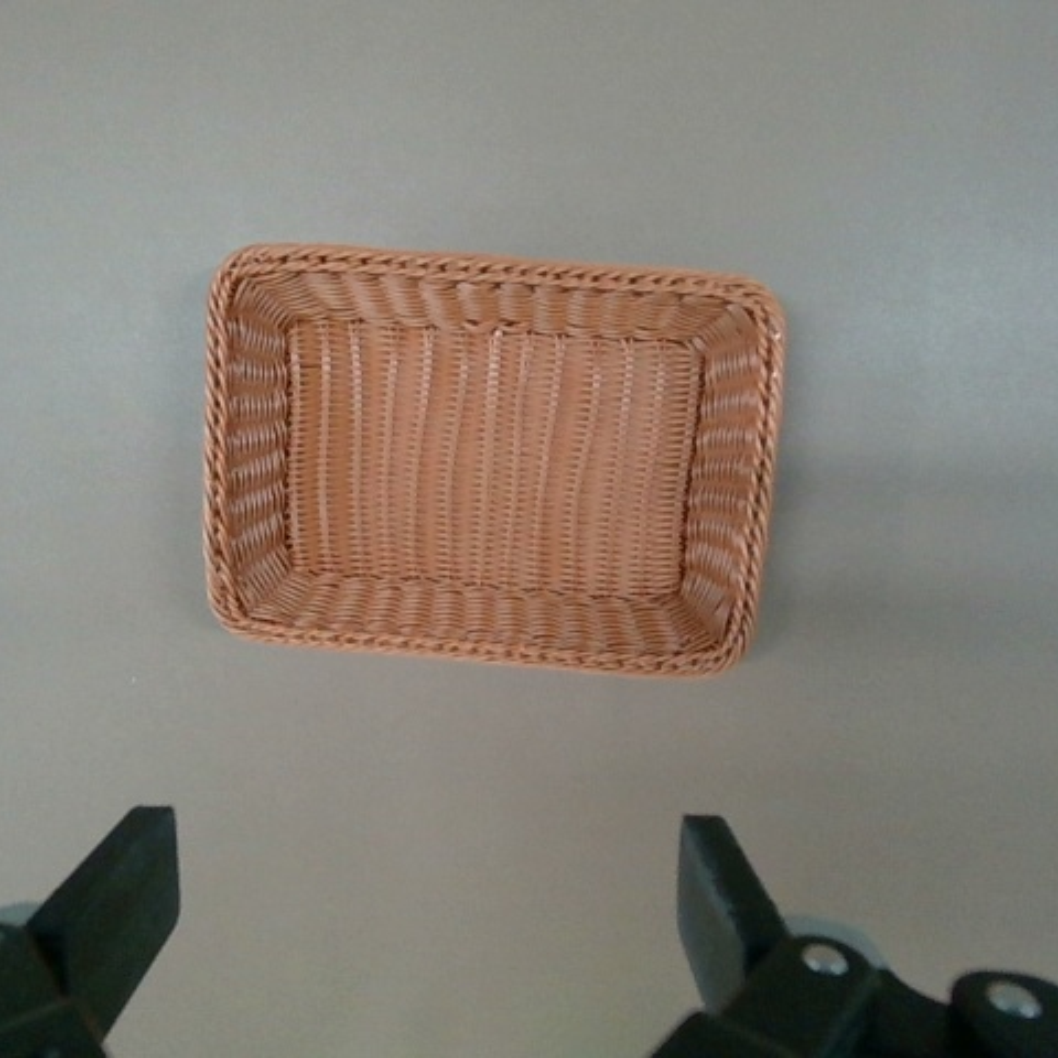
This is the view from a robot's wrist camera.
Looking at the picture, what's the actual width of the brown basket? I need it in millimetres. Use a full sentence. The brown basket is roughly 244 mm across.
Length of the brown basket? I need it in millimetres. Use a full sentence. The longest side of the brown basket is approximately 346 mm.
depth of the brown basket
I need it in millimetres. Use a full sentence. From the viewpoint of this photo, the brown basket is 580 mm away.
